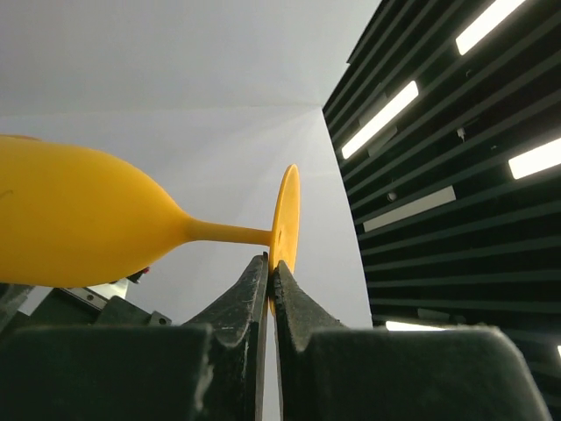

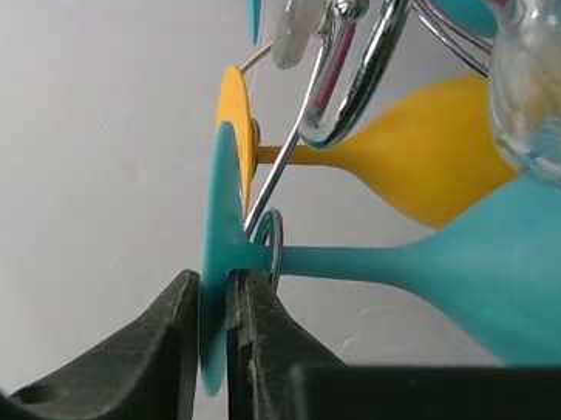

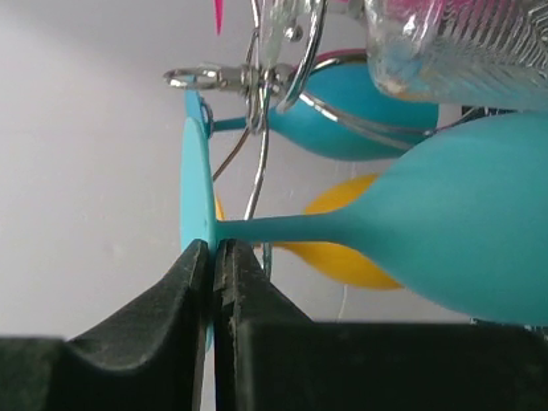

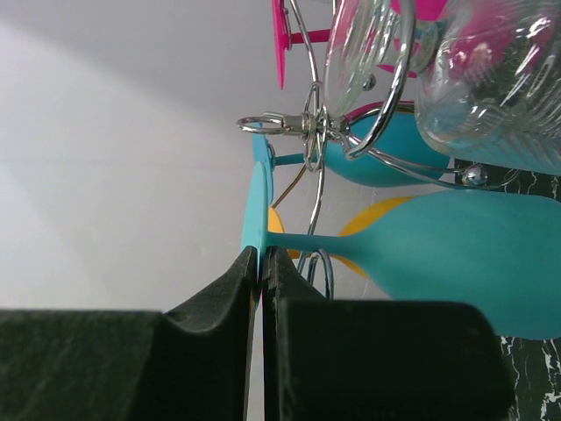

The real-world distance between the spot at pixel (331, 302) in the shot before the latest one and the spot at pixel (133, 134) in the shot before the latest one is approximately 31 centimeters.
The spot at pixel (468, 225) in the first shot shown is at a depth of 215 centimeters.
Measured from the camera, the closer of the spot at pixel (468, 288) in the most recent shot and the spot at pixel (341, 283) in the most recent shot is the spot at pixel (468, 288) in the most recent shot.
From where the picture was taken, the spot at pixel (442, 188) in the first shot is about 230 centimeters away.
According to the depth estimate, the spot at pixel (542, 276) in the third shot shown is 16 centimeters from the camera.
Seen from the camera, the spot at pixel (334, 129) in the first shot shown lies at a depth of 349 centimeters.
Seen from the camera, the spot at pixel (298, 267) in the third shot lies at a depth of 62 centimeters.
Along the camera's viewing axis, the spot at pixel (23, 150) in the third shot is 56 centimeters out.
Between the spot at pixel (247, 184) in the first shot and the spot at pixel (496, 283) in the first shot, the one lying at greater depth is the spot at pixel (496, 283) in the first shot.
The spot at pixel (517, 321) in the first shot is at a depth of 200 centimeters.
